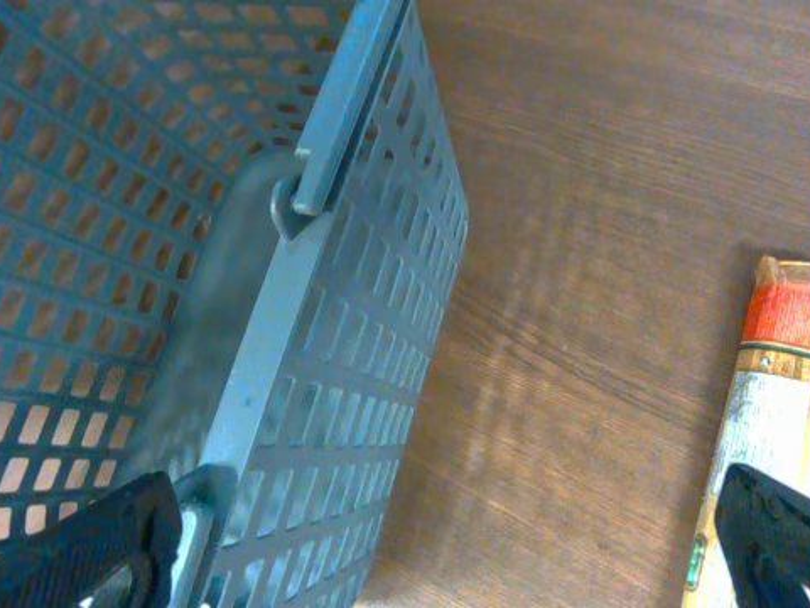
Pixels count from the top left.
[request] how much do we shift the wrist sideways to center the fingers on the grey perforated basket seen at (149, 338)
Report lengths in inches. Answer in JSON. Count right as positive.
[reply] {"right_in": -9.7}
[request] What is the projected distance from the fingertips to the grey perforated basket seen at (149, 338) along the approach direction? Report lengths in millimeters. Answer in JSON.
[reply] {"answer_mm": 315}
